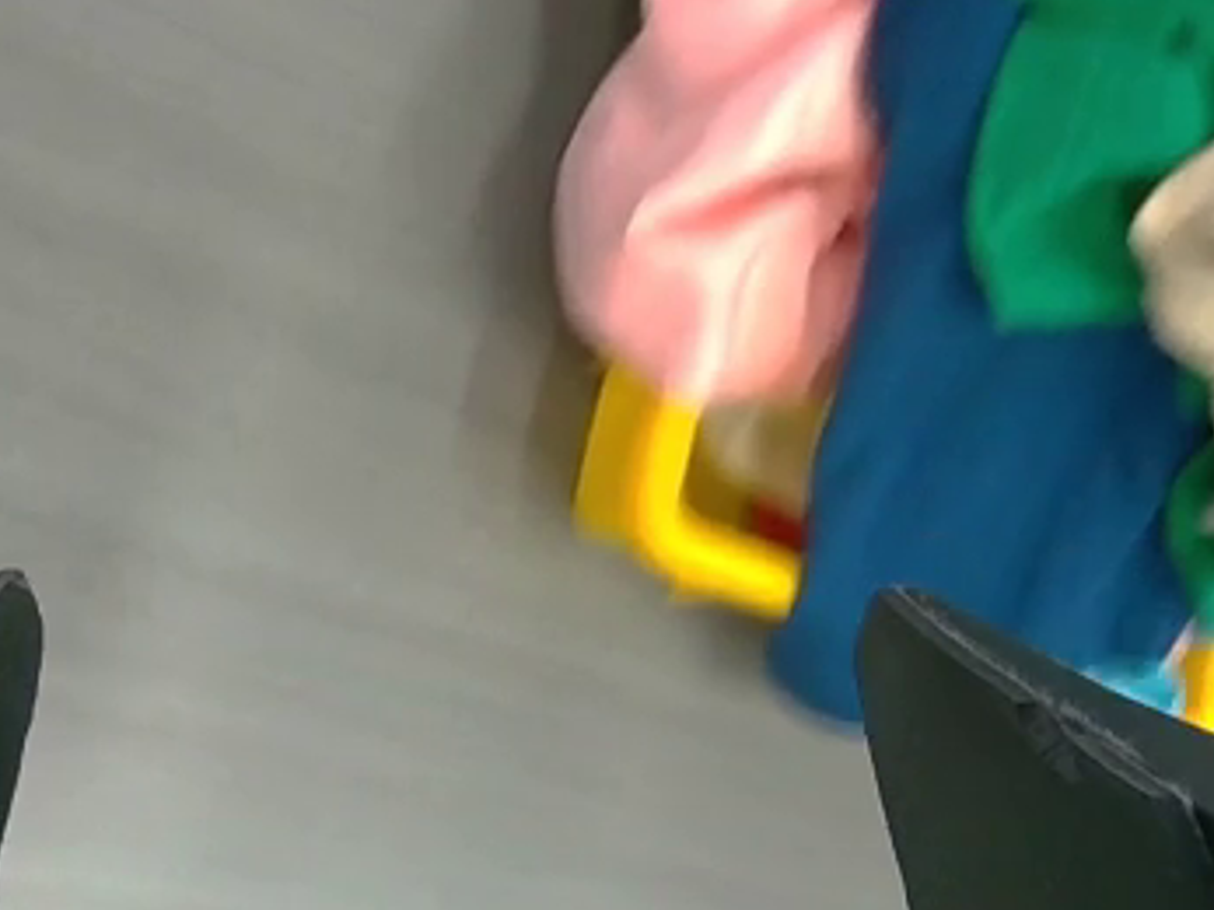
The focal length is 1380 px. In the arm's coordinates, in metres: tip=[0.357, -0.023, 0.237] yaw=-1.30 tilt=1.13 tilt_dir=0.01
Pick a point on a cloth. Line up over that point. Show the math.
Cloth: pixel (715, 190)
Going straight down, the gripper lands at: (45, 655)
Offset right in the image ≈ 0.137 m
Offset up in the image ≈ 0.113 m
Image right, in the arm's axes = (cos(yaw), sin(yaw)) = (cos(-1.30), sin(-1.30)) = (0.267, -0.964)
Image up, in the arm's axes = (-sin(yaw), cos(yaw)) = (0.964, 0.267)
Move = offset right · image right + offset up · image up = 0.137 · (0.267, -0.964) + 0.113 · (0.964, 0.267) = (0.146, -0.102) m
Target = tip + move = (0.357, -0.023) + (0.146, -0.102) = (0.503, -0.125) m
Distance to move = √(0.146² + (-0.102)²) = 0.178 m
Lined up before moving (within 0.02 m)? 0.178 ≥ 0.02, so no
